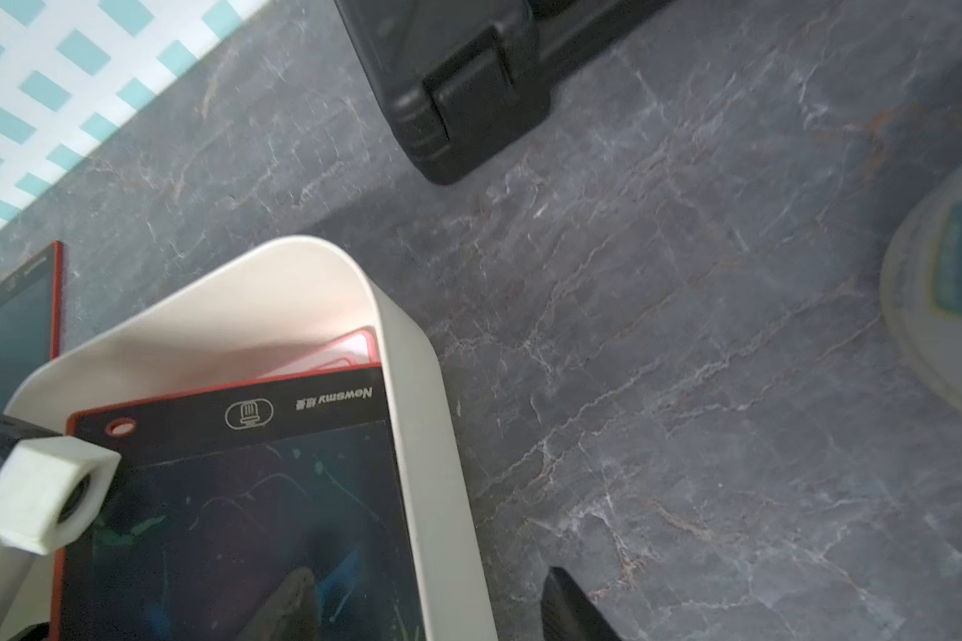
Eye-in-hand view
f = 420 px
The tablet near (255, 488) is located 4.2 inches from the end effector's fingertips.
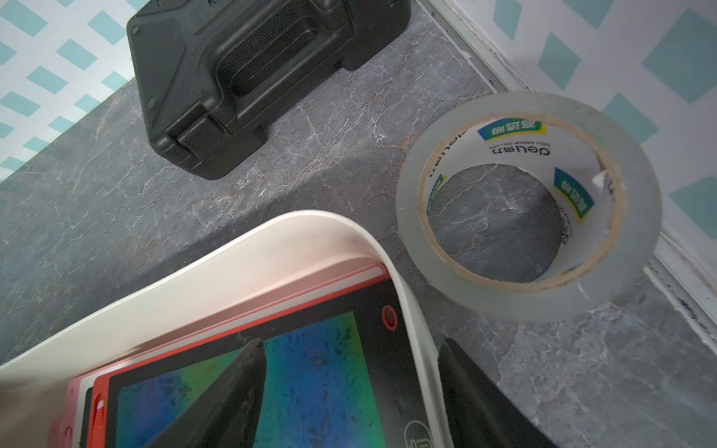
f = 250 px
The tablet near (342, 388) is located 2.5 inches from the end effector's fingertips.
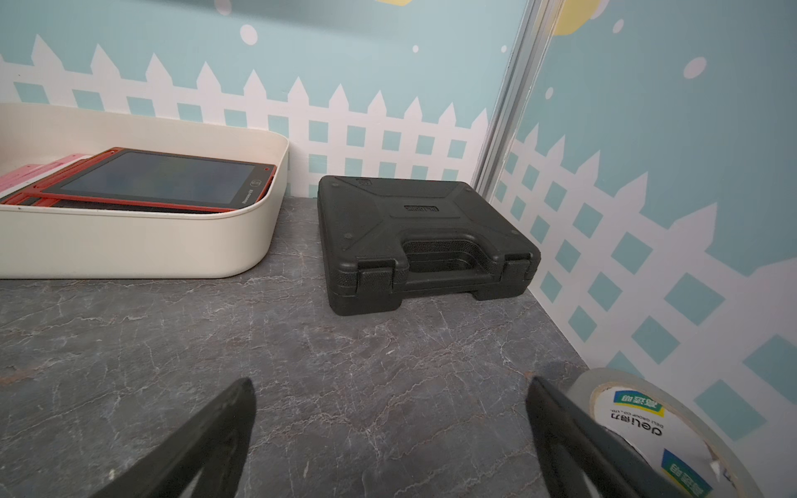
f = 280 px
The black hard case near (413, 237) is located 8.3 inches from the end effector's fingertips.
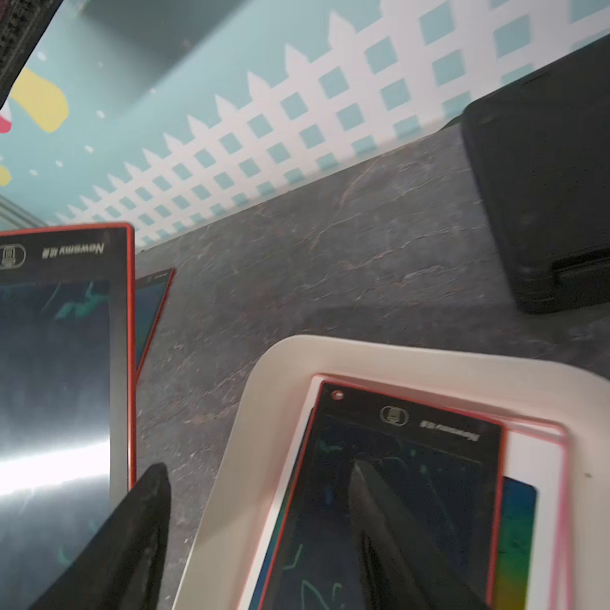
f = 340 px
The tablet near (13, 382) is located 6.6 inches from the end effector's fingertips.
